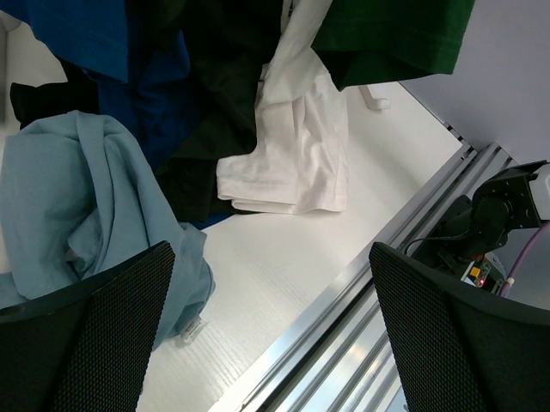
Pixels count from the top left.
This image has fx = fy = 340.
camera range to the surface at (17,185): 25.7 centimetres.
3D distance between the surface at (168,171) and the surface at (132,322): 27.7 centimetres.
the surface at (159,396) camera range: 28.9 centimetres.
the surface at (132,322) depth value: 10.6 centimetres.
